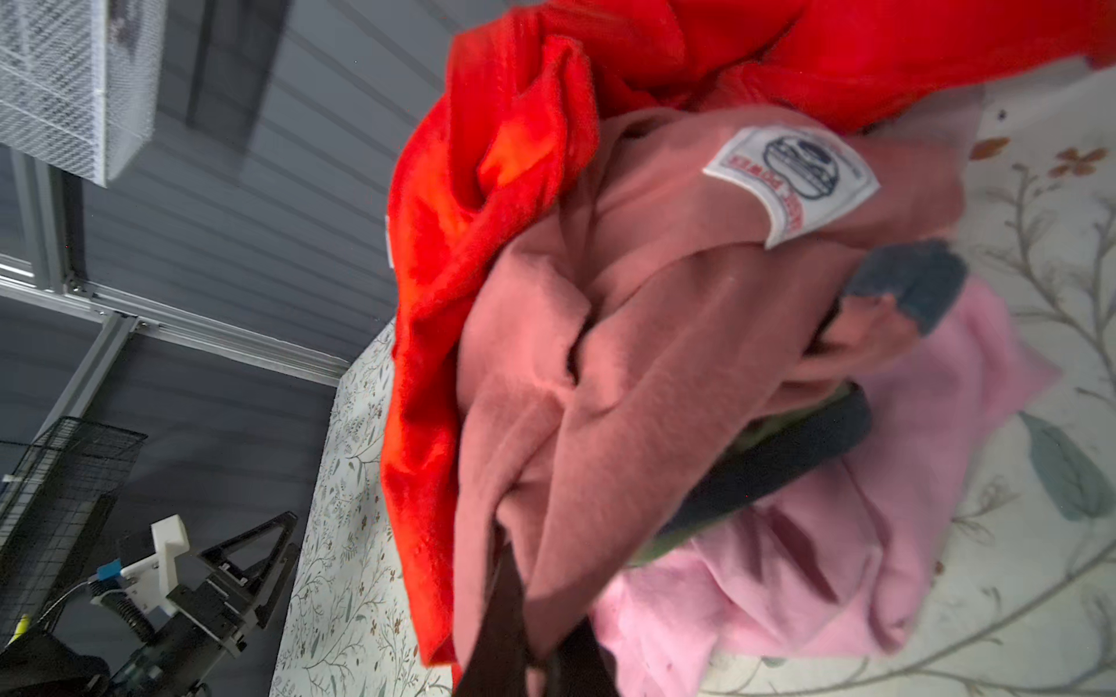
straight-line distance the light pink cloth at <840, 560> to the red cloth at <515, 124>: 7.0 inches
